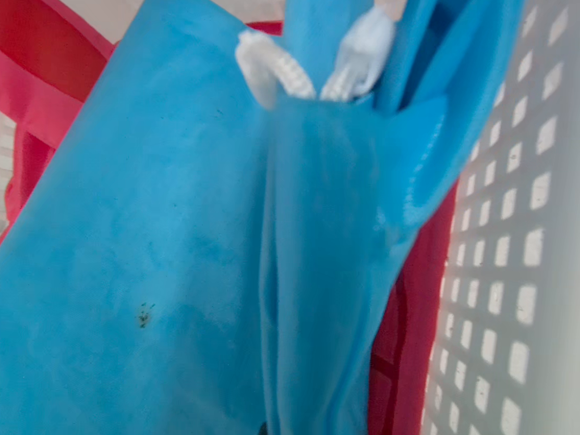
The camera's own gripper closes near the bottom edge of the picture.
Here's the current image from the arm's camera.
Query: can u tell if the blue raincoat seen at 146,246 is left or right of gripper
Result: left
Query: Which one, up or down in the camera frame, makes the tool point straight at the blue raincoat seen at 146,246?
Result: up
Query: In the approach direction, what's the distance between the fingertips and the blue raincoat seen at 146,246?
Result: around 0.048 metres
